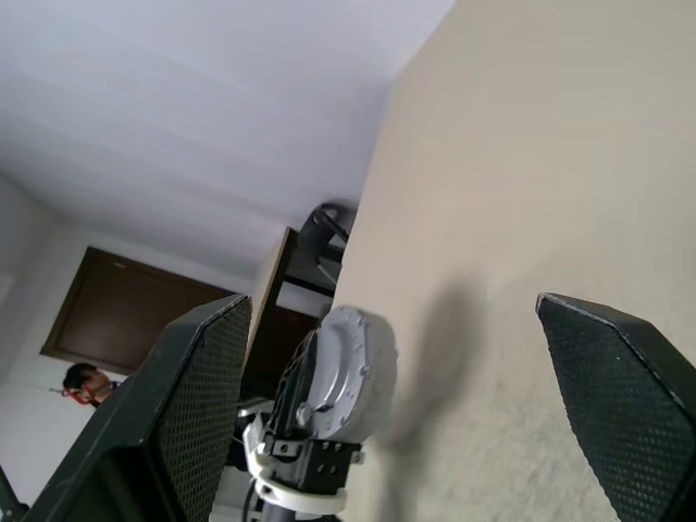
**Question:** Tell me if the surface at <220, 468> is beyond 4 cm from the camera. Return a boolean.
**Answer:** True

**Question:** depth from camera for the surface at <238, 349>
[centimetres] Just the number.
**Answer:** 9.3

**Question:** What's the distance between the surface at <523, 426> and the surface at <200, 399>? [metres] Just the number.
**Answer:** 0.208

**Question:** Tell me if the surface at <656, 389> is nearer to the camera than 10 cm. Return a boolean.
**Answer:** True

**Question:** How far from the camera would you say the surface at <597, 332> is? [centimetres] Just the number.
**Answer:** 7.8

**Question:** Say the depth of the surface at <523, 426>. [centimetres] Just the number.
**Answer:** 22.7

